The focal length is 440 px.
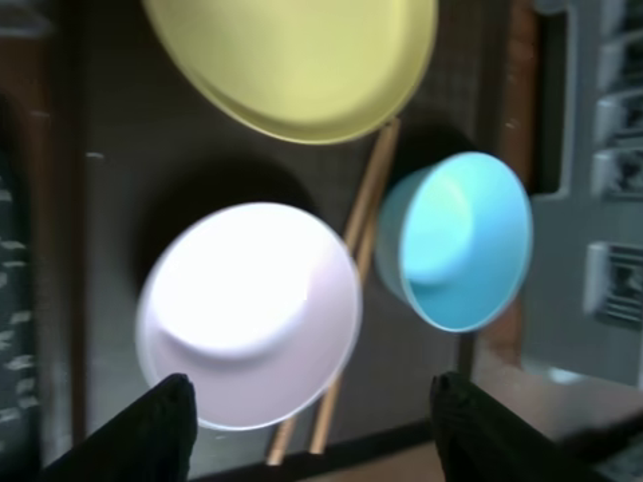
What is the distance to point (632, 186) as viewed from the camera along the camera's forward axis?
0.319 metres

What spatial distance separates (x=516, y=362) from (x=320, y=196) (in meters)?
0.262

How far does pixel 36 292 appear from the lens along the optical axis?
0.213 metres

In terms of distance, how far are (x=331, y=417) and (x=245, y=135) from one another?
0.203 m

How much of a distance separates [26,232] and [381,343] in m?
0.237

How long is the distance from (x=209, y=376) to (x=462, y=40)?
29.9 centimetres

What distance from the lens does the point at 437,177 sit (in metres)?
0.317

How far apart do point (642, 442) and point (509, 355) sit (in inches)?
10.10

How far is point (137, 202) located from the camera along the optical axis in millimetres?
232

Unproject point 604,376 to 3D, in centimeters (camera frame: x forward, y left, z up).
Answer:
(34.4, -22.2, -10.7)

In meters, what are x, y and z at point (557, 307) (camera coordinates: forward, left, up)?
(0.371, -0.200, -0.056)

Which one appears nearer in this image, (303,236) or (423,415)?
(303,236)

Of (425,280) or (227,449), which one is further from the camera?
(425,280)

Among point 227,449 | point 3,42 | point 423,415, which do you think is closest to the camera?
point 3,42

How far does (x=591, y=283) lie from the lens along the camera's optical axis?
348mm

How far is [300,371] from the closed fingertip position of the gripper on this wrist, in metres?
0.169

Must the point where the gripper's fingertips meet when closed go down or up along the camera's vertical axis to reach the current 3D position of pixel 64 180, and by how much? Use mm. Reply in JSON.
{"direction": "up", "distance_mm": 64}

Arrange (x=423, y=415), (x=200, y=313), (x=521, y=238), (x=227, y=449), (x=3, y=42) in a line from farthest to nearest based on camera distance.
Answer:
(x=423, y=415) → (x=521, y=238) → (x=227, y=449) → (x=200, y=313) → (x=3, y=42)

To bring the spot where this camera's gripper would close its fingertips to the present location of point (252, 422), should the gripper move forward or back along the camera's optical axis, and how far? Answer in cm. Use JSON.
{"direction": "forward", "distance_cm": 13.6}

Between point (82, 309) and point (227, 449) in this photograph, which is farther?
point (227, 449)

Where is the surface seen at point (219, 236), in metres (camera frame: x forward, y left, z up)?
(0.249, 0.059, 0.003)

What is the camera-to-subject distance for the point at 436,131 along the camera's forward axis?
328mm

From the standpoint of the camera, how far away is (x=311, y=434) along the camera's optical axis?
0.305m

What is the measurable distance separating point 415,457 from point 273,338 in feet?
0.581

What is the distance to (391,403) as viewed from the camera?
339mm

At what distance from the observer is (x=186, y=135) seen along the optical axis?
24.0cm

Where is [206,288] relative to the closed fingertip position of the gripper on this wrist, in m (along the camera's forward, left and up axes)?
(0.158, 0.064, 0.006)
